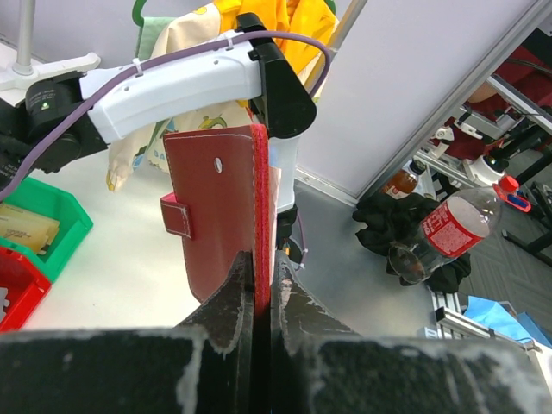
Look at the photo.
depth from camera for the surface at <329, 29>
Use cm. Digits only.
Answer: 69.2
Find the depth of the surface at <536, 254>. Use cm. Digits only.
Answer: 325.7
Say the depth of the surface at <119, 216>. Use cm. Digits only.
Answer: 66.3
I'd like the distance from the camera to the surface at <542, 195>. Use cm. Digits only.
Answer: 395.1
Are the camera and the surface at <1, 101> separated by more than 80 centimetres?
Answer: no
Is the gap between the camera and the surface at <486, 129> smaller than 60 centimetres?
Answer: no
